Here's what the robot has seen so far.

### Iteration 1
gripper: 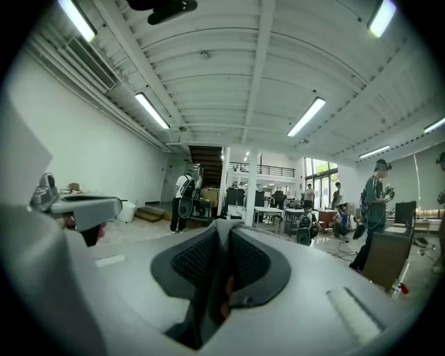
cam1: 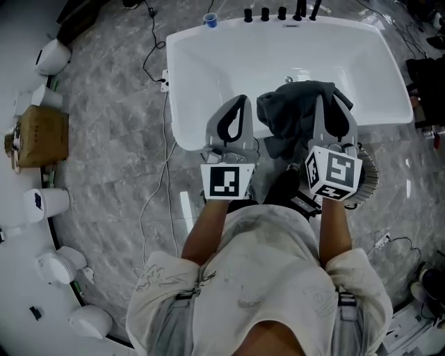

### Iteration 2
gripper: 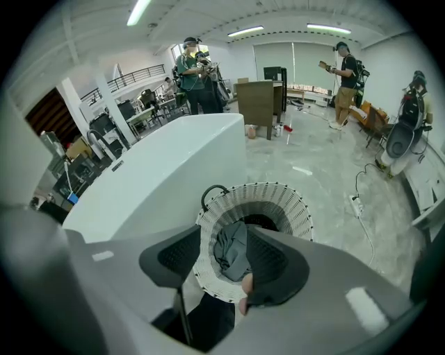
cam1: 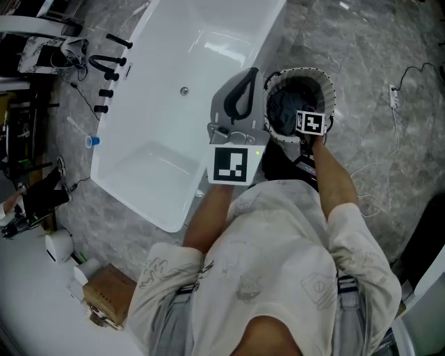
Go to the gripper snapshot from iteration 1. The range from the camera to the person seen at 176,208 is 2.25 m.
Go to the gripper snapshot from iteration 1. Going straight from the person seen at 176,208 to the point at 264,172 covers 4.28 m.
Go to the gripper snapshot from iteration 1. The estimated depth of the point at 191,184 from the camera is 2.44 m.
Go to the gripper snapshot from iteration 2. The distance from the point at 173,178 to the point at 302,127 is 2.26 m.
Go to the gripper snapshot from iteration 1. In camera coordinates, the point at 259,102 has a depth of 1.77 m.
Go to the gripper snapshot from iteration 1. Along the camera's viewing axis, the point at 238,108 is 2.01 m out.
